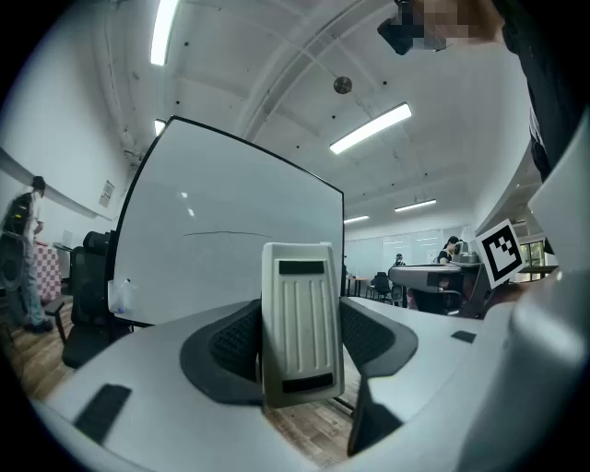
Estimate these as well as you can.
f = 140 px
**Tell me the distance from the camera to the cream ribbed eraser at pixel (297, 323).**
7.7 cm

**Give the depth of the point at (401, 322) relative to the camera.**
4.7 cm

**The point at (253, 128) and the point at (383, 192): which of them is farther from the lens?**
the point at (383, 192)

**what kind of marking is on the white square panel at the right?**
it has a blocky black and white pattern, like a fiducial tag.

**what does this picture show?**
it's a fisheye view of a gripper holding a light-coloured block in front of a whiteboard in an office-like room.

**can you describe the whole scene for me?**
a gripper is holding a pale, ribbed block with dark strips near its ends, in a bright room with a wood-look floor. a big whiteboard stands behind it, and there are desks, chairs and a few people around the room. long lights run across the white ceiling.

**At what distance from the camera does the point at (236, 238) appear?**
59.1 cm

